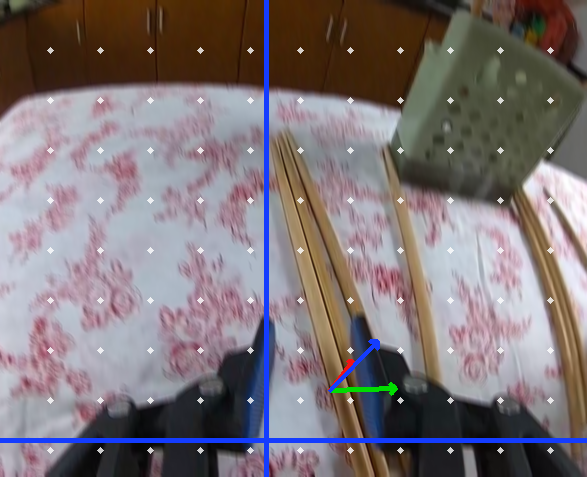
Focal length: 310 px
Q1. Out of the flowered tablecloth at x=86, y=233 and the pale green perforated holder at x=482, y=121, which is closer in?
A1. The flowered tablecloth.

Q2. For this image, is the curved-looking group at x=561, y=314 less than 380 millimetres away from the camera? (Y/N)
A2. Y.

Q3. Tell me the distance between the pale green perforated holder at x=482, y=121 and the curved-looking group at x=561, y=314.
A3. About 158 millimetres.

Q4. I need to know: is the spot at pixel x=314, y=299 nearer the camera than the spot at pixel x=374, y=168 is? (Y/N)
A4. Y.

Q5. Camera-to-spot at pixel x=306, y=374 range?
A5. About 128 millimetres.

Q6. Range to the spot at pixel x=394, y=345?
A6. About 142 millimetres.

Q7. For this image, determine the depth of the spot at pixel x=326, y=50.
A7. About 1120 millimetres.

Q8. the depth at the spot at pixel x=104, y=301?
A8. About 133 millimetres.

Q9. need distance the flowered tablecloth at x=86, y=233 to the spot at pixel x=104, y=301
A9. About 51 millimetres.

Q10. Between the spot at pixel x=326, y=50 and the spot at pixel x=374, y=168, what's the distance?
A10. About 1143 millimetres.

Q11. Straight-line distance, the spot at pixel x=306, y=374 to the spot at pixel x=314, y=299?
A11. About 39 millimetres.

